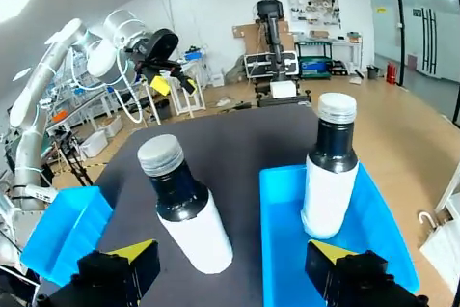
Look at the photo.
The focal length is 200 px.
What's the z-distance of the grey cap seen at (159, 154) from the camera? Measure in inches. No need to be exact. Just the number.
6

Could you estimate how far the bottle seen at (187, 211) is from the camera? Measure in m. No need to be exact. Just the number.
0.19

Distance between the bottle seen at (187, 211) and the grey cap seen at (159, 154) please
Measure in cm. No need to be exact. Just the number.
6

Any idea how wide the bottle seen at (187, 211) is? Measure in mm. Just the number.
59

